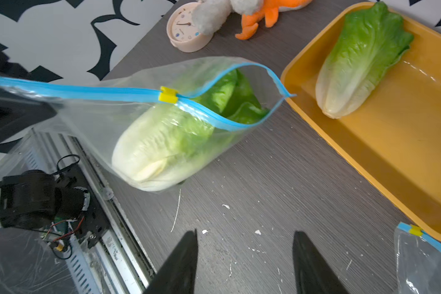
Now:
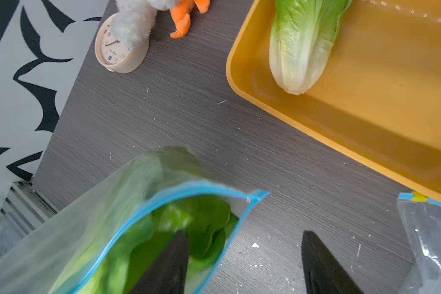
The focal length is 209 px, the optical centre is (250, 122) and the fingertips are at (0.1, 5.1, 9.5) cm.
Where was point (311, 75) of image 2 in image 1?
[349, 105]
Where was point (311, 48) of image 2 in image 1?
[358, 84]
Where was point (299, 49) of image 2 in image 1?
[348, 81]
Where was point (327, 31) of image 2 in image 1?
[373, 75]
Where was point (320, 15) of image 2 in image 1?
[372, 61]
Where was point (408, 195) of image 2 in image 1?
[406, 226]
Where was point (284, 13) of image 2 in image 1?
[343, 50]
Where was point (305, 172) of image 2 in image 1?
[319, 184]
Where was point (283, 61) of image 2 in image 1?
[330, 86]
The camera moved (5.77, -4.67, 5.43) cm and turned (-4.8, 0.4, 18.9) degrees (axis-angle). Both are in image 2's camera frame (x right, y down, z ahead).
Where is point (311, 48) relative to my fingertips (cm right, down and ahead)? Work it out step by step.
In image 1: (358, 84)
Lens distortion: small
Without the rotation = (358, 84) rotated by (4.8, -0.4, -18.9) degrees = (338, 32)
Parallax in x = 338 - 311 = 27 px
Pixels from centre = 338 - 250 = 88 px
Depth = (focal length * move right - pixels from centre * move ahead) / parallax = (209 * 5.77 - 88 * 5.43) / 27 = (1205.93 - 477.84) / 27 = 728.09 / 27 = 27.0 cm
Right of the camera: about 8.0 cm
Down from the camera: about -9.0 cm
Offset = (right, down, depth) - fingertips = (8.0, -9.0, 27.0) - (0.1, 5.1, 9.5) = (7.9, -14.1, 17.5) cm
Is that point where the fingertips would close? no
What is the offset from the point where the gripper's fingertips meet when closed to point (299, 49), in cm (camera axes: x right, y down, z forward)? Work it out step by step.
In image 1: (348, 81)
Lens distortion: small
Without the rotation = (348, 81) rotated by (4.8, -0.4, -18.9) degrees = (327, 33)
Parallax in x = 327 - 299 = 28 px
Pixels from centre = 327 - 250 = 77 px
Depth = (focal length * move right - pixels from centre * move ahead) / parallax = (209 * 5.77 - 77 * 5.43) / 28 = (1205.93 - 418.11) / 28 = 787.82 / 28 = 28.1 cm
Right of the camera: about 6.7 cm
Down from the camera: about -9.2 cm
Offset = (right, down, depth) - fingertips = (6.7, -9.2, 28.1) - (0.1, 5.1, 9.5) = (6.6, -14.3, 18.6) cm
Is that point where the fingertips would close? no
